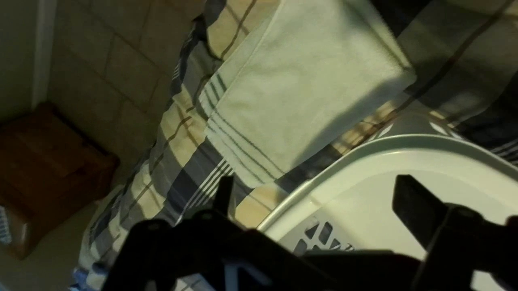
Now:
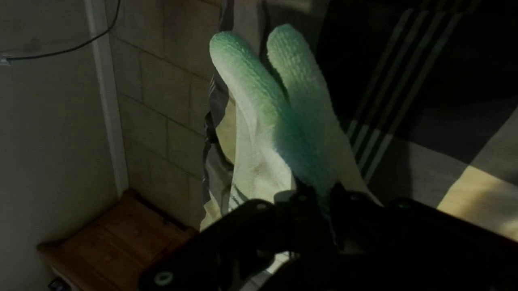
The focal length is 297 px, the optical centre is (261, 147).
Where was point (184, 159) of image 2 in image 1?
[122, 80]
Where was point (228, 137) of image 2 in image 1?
[217, 36]
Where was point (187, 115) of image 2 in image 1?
[138, 35]
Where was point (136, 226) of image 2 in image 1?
[50, 140]
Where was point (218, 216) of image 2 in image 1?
[188, 104]
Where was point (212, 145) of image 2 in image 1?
[199, 42]
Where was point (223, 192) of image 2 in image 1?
[202, 79]
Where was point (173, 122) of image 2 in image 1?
[119, 39]
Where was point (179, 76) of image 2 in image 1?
out of view
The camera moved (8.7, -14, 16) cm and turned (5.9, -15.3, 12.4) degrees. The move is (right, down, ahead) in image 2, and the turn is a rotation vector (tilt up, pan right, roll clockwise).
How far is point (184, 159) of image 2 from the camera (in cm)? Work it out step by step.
Same point in image 1: (122, 80)
Lens distortion: small
With the camera's turn undone = (122, 80) rotated by (-5.9, 15.3, -12.4) degrees = (204, 136)
Parallax in y = 136 - 159 = -23 px
Pixels from centre = 136 - 147 = -11 px
Depth = (focal length * move down - pixels from centre * move ahead) / parallax = (297 * (-14) - (-11) * 16) / (-23) = (-4158 - (-176)) / (-23) = -3982 / (-23) = 173.1 cm
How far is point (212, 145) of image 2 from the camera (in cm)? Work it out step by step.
Same point in image 1: (199, 42)
Lens distortion: small
With the camera's turn undone = (199, 42) rotated by (-5.9, 15.3, -12.4) degrees = (263, 84)
Parallax in y = 84 - 145 = -61 px
Pixels from centre = 84 - 147 = -63 px
Depth = (focal length * move down - pixels from centre * move ahead) / parallax = (297 * (-14) - (-63) * 16) / (-61) = (-4158 - (-1008)) / (-61) = -3150 / (-61) = 51.6 cm
